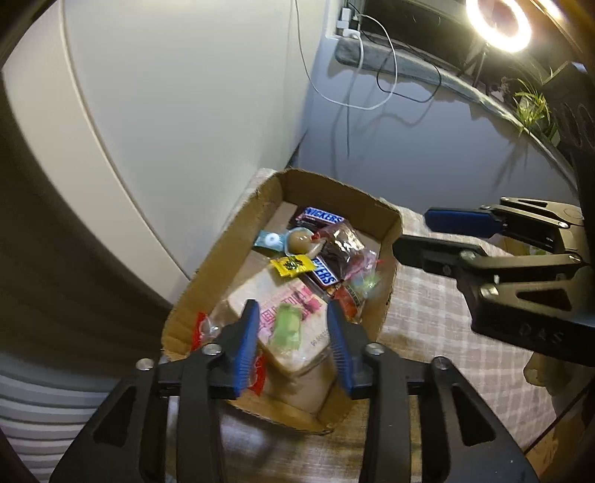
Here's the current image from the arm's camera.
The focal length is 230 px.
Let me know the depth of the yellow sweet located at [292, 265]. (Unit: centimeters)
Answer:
23.2 cm
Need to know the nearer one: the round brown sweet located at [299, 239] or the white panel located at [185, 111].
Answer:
the white panel
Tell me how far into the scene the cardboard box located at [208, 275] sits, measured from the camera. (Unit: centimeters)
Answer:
21.6 cm
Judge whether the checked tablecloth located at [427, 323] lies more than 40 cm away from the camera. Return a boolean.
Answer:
false
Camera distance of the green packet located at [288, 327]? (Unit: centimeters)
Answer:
18.6 cm
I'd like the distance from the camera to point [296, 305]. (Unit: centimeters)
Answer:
21.7 cm
